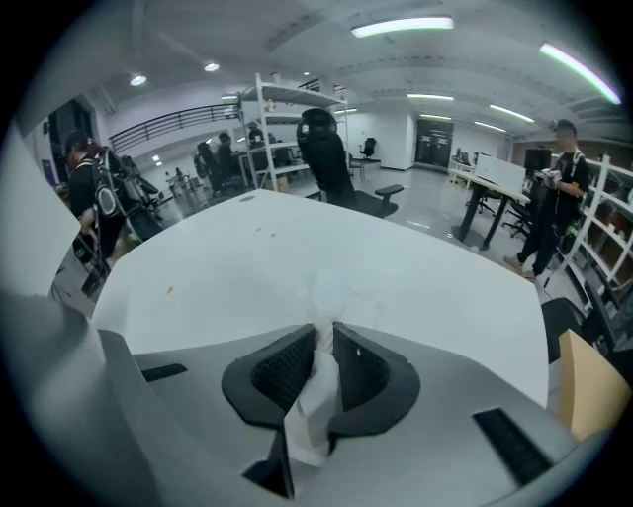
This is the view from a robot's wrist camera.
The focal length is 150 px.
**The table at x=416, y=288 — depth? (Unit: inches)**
5.5 in.

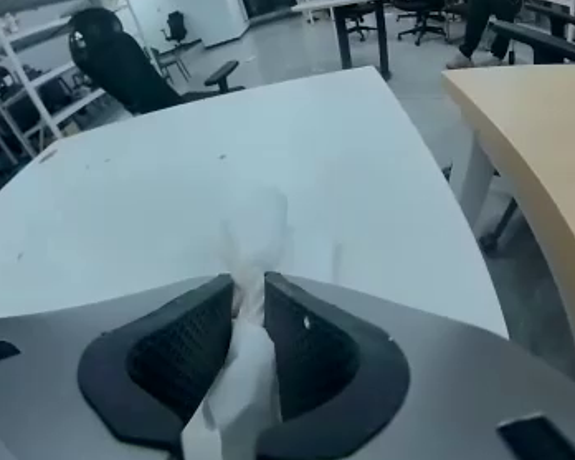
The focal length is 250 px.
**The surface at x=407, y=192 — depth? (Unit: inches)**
6.6 in.

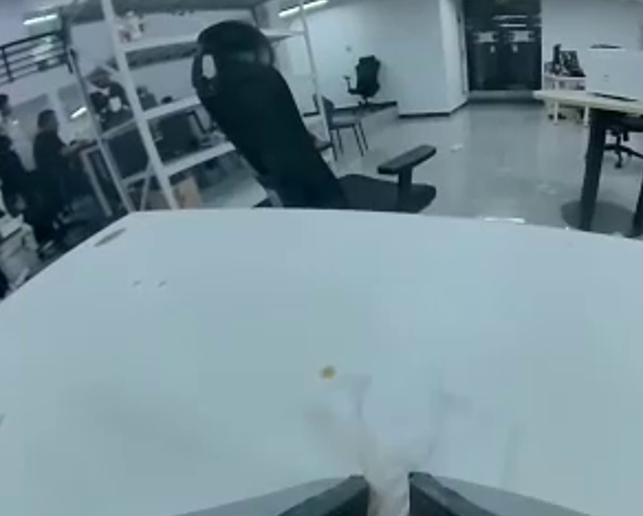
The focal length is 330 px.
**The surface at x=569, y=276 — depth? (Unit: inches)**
7.0 in.

